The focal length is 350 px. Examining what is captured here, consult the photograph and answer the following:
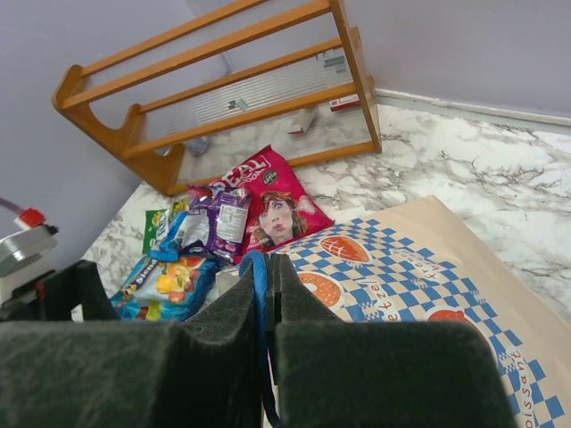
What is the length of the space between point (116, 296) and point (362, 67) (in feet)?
1.91

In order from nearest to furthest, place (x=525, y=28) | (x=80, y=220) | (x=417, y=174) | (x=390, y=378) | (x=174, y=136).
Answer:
(x=390, y=378) < (x=525, y=28) < (x=417, y=174) < (x=174, y=136) < (x=80, y=220)

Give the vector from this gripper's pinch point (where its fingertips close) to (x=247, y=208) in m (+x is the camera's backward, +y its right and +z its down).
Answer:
(-0.469, -0.063, -0.031)

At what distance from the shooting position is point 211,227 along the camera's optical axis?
0.62m

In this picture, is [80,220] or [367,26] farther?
[80,220]

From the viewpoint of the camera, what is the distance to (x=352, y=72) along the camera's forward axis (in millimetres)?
497

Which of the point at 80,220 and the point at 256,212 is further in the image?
the point at 80,220

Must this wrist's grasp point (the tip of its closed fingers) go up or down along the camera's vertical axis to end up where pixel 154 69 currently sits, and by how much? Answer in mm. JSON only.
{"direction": "up", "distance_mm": 234}

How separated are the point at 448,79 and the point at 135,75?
1.716ft

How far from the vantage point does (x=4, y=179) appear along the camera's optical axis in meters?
0.70

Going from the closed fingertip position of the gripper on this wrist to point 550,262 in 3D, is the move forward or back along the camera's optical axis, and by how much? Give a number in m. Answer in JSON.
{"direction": "forward", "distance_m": 0.301}

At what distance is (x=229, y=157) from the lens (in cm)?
80.3

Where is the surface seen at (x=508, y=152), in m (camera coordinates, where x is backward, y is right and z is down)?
(-0.547, 0.349, -0.099)

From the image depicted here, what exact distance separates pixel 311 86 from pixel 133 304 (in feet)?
1.60

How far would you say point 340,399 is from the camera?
0.03 m

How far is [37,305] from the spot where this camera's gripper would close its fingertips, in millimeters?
314

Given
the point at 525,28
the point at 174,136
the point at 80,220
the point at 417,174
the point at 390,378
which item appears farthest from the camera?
the point at 80,220

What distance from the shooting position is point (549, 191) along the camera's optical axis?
494mm

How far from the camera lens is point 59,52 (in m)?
0.70

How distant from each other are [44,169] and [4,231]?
152mm

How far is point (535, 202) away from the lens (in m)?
0.49

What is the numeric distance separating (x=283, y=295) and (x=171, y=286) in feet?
1.83

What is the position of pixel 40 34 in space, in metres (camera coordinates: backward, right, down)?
(-0.665, -0.472, -0.347)

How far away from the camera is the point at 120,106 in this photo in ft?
2.62

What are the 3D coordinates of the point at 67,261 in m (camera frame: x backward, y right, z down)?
(-0.852, -0.539, 0.113)

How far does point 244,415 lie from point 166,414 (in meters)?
0.04
